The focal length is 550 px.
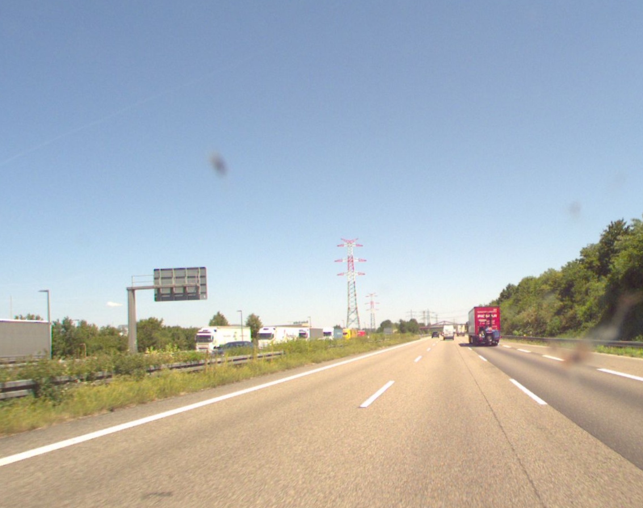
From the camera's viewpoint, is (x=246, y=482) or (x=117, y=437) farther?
(x=117, y=437)

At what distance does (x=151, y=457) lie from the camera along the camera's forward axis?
291 inches

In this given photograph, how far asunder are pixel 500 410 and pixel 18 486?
7.36 m

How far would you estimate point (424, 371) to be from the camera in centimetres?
2043

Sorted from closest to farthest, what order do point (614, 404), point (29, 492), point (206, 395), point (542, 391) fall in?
point (29, 492) < point (614, 404) < point (542, 391) < point (206, 395)

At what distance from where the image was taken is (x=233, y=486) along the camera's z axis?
559 centimetres

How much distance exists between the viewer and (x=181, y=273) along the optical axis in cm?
5447

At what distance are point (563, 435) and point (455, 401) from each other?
4397mm

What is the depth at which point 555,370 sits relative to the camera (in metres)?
18.2

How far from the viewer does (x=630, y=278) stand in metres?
40.3

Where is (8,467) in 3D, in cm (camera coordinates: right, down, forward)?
(-361, 257, 727)

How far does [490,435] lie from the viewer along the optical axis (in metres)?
7.36

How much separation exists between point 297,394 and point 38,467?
776 centimetres

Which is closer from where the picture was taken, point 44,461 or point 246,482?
point 246,482

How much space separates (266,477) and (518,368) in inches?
681

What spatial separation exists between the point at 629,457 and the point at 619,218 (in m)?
64.5

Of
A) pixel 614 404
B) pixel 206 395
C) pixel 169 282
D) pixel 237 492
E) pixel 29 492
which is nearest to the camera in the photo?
pixel 237 492

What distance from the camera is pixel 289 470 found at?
6083 millimetres

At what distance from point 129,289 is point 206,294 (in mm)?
6682

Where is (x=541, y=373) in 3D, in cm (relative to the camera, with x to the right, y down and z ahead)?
(761, 403, 1759)

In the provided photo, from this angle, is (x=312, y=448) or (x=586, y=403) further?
(x=586, y=403)

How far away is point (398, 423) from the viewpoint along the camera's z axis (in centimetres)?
875

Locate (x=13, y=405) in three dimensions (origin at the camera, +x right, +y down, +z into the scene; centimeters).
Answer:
(-571, 296, 1183)
